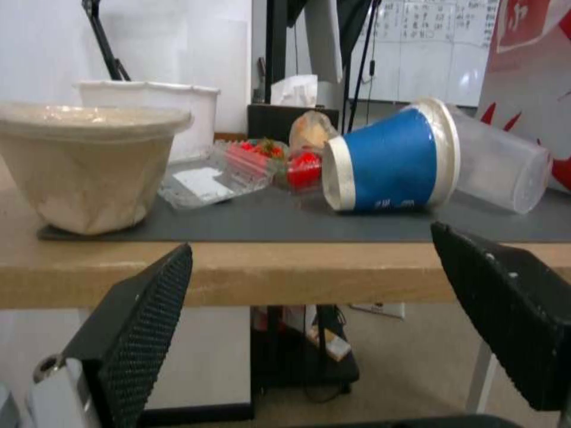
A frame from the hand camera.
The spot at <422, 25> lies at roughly 2510 millimeters from the camera.
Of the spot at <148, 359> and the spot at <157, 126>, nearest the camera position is the spot at <148, 359>.
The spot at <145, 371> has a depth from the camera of 83 millimeters.
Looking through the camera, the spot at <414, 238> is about 233 millimeters away.
